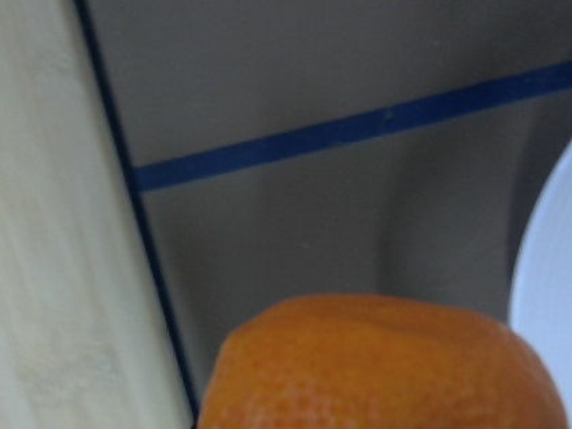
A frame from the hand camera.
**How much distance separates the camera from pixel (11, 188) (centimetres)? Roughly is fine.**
23 centimetres or so.

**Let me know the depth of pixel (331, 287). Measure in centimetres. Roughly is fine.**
25 centimetres from the camera.

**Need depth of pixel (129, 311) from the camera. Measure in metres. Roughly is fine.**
Pixel (129, 311) sits about 0.24 metres away.

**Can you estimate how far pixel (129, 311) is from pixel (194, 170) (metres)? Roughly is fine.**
Straight line: 0.06 metres.

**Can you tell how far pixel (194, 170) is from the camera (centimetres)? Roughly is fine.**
Maybe 23 centimetres.

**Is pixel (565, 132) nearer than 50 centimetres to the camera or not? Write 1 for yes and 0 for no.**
1

